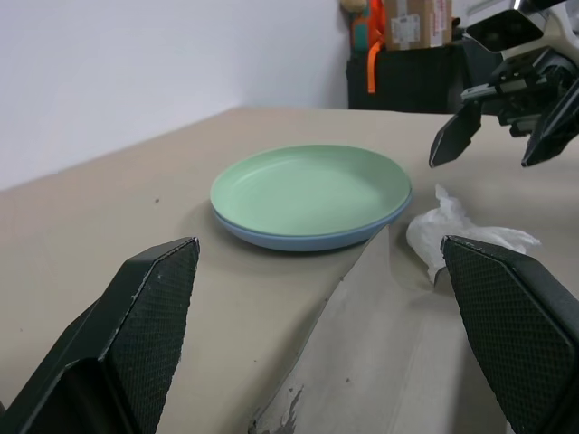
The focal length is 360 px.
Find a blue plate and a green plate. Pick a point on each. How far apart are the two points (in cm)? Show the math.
Blue plate: pixel (298, 240), depth ≈ 26.3 cm
Green plate: pixel (308, 186), depth ≈ 37.7 cm
Gap across the image ≈ 5.1 cm
Depth gap = 37.7 - 26.3 = 11.4 cm
Distance = √(gap across the image² + depth gap²) = √(5.1² + 11.4²) = 12.5 cm
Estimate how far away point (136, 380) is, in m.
0.064
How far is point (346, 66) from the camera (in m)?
1.156
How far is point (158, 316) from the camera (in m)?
0.073
